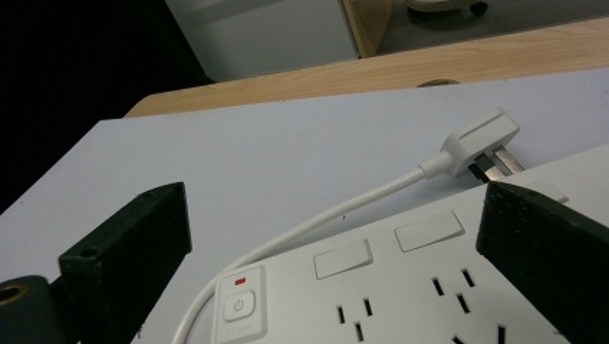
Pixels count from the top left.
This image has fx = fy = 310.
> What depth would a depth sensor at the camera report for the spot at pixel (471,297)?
123 mm
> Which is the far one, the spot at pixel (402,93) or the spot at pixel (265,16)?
The spot at pixel (265,16)
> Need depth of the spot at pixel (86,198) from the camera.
376 mm
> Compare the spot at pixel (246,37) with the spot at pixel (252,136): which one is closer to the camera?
The spot at pixel (252,136)
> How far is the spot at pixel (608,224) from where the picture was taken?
120 mm
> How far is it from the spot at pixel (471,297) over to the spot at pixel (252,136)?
242 mm
